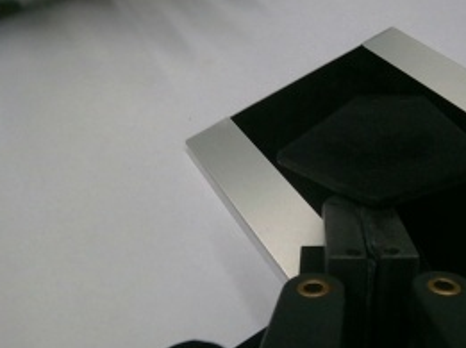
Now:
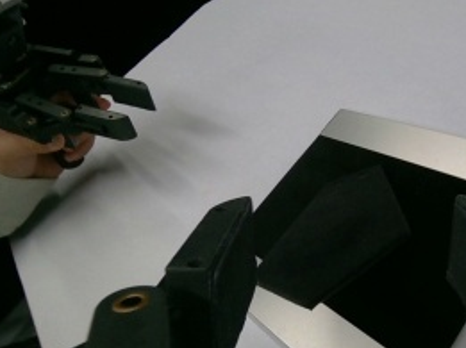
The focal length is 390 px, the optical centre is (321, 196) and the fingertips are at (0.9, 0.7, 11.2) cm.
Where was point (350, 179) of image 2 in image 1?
[390, 99]
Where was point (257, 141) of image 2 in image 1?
[286, 28]
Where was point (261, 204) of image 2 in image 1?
[273, 94]
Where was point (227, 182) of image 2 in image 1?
[238, 58]
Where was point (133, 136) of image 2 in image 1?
out of view
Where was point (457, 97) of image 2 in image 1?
out of view
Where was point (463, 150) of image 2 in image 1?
out of view
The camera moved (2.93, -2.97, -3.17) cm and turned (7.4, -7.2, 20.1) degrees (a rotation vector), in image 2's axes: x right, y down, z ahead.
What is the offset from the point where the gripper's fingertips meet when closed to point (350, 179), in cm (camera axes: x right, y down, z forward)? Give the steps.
In image 1: (390, 99)
Lens distortion: small
Without the rotation = (390, 99) rotated by (-7.4, 7.2, -20.1) degrees = (409, 122)
Parallax in x = 409 - 350 = 59 px
Pixels from centre = 409 - 321 = 88 px
Depth = (focal length * move right - pixels from centre * move ahead) / parallax = (390 * 2.93 - 88 * (-3.17)) / 59 = (1142.7 - (-278.96)) / 59 = 1421.66 / 59 = 24.1 cm
Right of the camera = (x - centre x) * depth / focal length = (350 - 321) * 24.1 / 390 = 1.8 cm
Down from the camera = (y - centre y) * depth / focal length = (179 - 196) * 24.1 / 390 = -1.1 cm
Offset = (right, down, depth) - fingertips = (1.8, -1.1, 24.1) - (0.9, 0.7, 11.2) = (0.9, -1.8, 12.9) cm
Between the fingers? no
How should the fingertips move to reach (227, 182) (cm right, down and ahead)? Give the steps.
In image 1: (238, 58)
Lens distortion: small
Without the rotation = (238, 58) rotated by (-7.4, 7.2, -20.1) degrees = (258, 140)
Parallax in y = 140 - 182 = -42 px
Pixels from centre = 140 - 196 = -56 px
Depth = (focal length * move down - pixels from centre * move ahead) / parallax = (390 * (-2.97) - (-56) * (-3.17)) / (-42) = (-1158.3 - 177.52) / (-42) = -1335.82 / (-42) = 31.8 cm
Right of the camera = (x - centre x) * depth / focal length = (227 - 321) * 31.8 / 390 = -7.7 cm
Down from the camera = (y - centre y) * depth / focal length = (182 - 196) * 31.8 / 390 = -1.1 cm
Offset = (right, down, depth) - fingertips = (-7.7, -1.1, 31.8) - (0.9, 0.7, 11.2) = (-8.6, -1.8, 20.6) cm
Between the fingers? no
